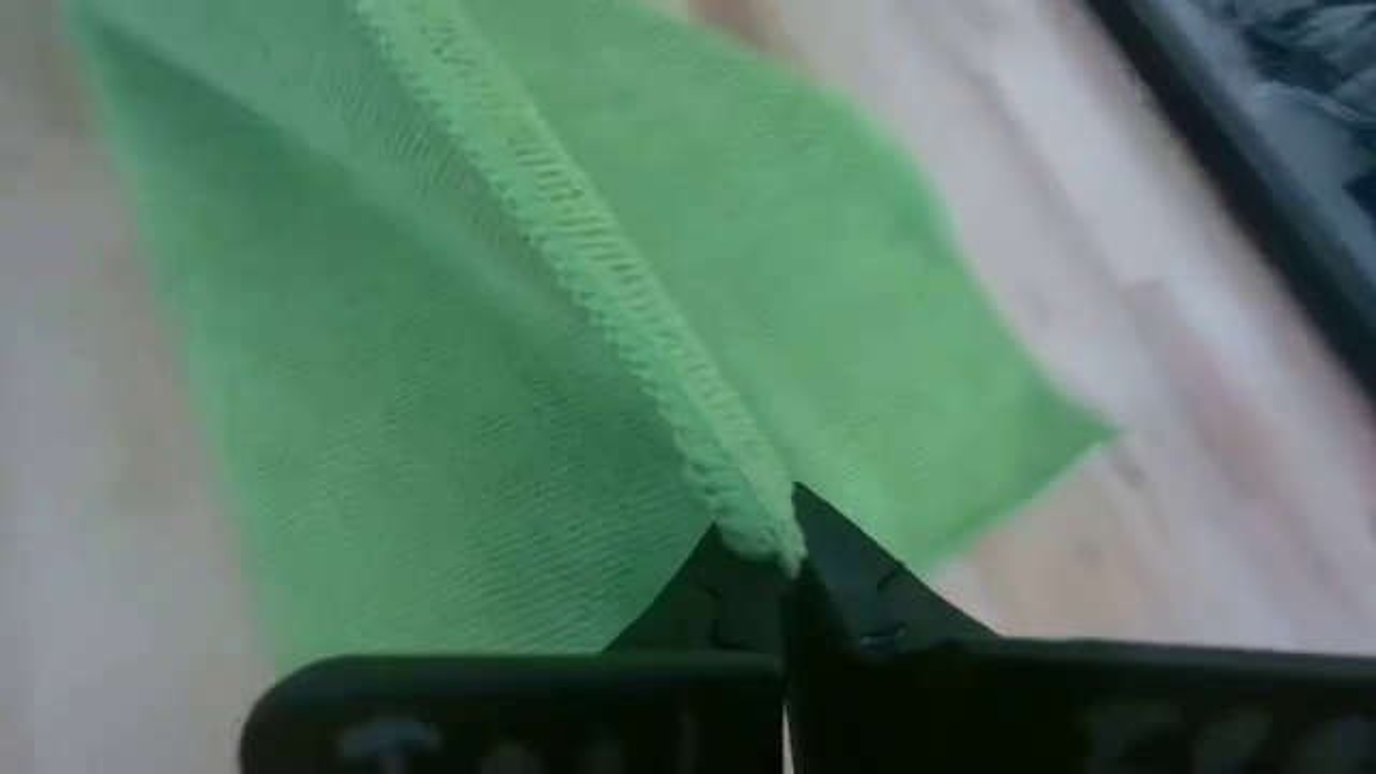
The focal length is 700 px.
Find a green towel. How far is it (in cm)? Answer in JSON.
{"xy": [398, 233], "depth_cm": 18.1}
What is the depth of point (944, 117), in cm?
28.7
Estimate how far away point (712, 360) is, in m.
0.21
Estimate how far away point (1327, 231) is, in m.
0.30
